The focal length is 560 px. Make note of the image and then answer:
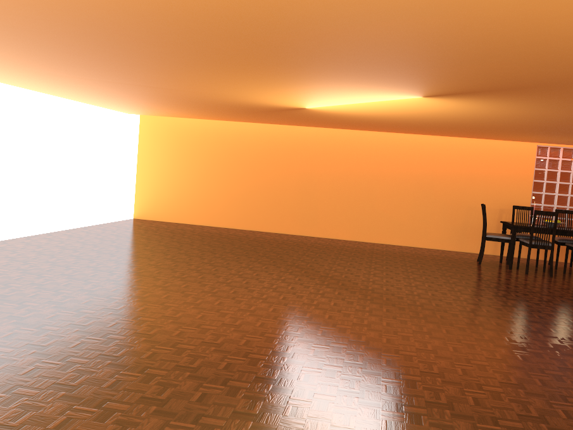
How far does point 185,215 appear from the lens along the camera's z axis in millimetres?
9372

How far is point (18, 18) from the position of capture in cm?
290

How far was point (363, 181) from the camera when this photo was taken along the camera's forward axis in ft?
29.0

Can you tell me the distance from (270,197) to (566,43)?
6.82m

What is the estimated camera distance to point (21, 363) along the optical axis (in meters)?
2.78

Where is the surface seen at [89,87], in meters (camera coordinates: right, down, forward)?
(-2.02, -1.30, 5.76)

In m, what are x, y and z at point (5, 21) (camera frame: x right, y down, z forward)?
(-1.50, -1.03, 3.01)

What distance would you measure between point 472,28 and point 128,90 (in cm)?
418

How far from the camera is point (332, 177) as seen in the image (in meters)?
8.91

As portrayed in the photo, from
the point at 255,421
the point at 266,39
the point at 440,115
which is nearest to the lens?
the point at 255,421

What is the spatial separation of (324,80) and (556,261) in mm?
5149

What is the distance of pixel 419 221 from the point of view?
8.73 m

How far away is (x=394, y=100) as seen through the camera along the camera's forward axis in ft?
15.7

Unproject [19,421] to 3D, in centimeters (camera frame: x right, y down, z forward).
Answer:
(-103, 80, 219)

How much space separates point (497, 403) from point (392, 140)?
6.34 metres

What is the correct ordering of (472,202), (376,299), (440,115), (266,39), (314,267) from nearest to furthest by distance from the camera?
1. (266,39)
2. (376,299)
3. (440,115)
4. (314,267)
5. (472,202)

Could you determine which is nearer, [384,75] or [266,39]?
[266,39]

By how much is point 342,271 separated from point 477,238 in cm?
343

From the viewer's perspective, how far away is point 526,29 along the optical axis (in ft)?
7.59

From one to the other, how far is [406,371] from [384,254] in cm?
458

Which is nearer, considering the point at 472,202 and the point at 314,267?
the point at 314,267

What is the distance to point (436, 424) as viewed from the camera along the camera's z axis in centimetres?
246
